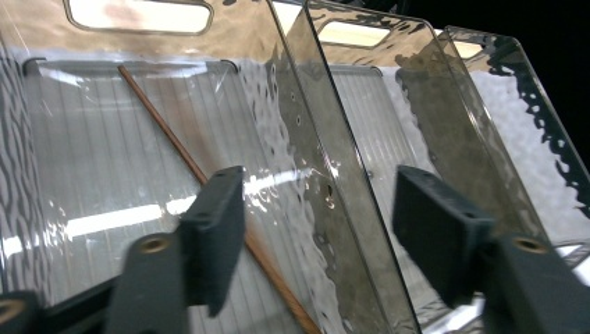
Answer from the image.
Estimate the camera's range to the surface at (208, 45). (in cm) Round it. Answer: Approximately 24 cm.
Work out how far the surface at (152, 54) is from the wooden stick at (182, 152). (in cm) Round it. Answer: Estimated: 8 cm.
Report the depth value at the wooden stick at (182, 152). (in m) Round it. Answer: 0.22 m from the camera.
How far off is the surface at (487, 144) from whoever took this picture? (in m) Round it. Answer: Maybe 0.29 m.
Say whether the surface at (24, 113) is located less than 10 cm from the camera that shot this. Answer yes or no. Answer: No.
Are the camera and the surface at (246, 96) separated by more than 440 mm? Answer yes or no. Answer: No.
